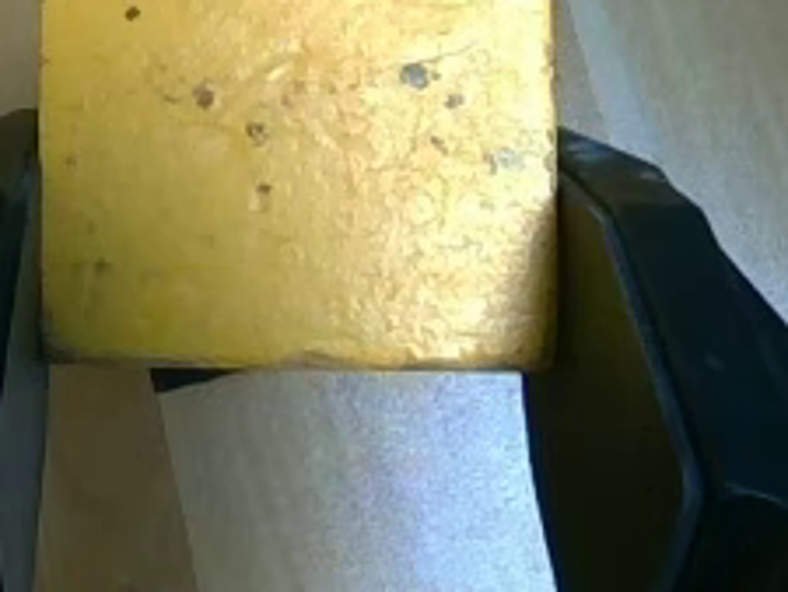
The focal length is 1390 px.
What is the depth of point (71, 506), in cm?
22.1
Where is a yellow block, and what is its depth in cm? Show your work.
Position in the image: (299, 127)
Edge pixels: (43, 122), (555, 122)
Apparent size = 555 - 43 = 512 px
Actual size ≈ 4.0 cm
Distance = focal length · actual size / apparent size = 1390 · 4.0 / 512 = 10.9 cm
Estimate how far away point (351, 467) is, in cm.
21.9
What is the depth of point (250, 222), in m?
0.107
